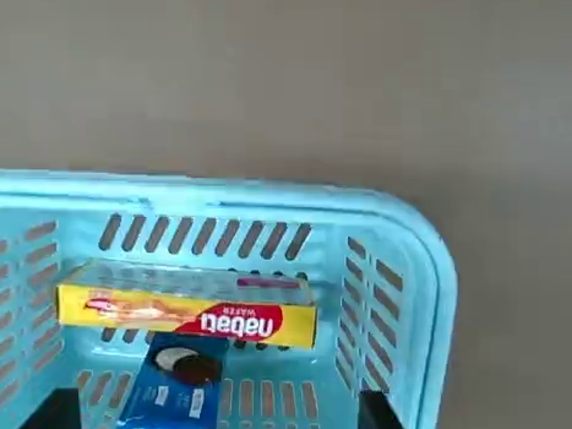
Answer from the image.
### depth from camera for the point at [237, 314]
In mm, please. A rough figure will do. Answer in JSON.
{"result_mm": 352}

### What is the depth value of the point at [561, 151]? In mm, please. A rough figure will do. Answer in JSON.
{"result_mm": 450}

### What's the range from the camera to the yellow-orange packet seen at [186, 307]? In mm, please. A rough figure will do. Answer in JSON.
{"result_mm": 348}

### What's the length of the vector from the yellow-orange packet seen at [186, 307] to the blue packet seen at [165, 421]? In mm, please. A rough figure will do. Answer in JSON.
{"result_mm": 87}

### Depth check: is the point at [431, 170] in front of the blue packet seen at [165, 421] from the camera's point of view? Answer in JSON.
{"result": false}

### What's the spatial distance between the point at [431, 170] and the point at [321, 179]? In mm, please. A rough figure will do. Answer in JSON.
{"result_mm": 100}

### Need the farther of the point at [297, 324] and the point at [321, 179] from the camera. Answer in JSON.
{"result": "point at [321, 179]"}

